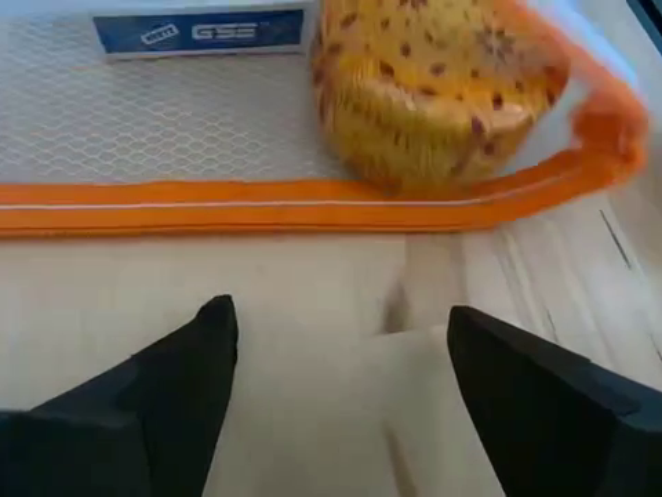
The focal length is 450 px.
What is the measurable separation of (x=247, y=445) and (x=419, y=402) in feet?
0.138

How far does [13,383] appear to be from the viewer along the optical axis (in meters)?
0.093

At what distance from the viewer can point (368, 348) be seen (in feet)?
0.368

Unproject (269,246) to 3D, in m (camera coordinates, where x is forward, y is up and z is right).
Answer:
(0.118, 0.001, -0.016)

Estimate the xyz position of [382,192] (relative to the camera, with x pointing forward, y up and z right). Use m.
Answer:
(0.125, 0.015, 0.014)

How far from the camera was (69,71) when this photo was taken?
0.418ft

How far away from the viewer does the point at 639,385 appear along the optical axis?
0.070 metres

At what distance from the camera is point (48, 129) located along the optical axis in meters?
0.120

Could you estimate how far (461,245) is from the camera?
0.126 m

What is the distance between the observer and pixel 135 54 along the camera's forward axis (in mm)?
133

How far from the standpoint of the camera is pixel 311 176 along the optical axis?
0.422 ft

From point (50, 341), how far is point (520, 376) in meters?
0.099

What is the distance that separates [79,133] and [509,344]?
0.121 m

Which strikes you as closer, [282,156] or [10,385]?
[10,385]

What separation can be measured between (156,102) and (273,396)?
91 mm

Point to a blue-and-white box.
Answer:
(199,32)
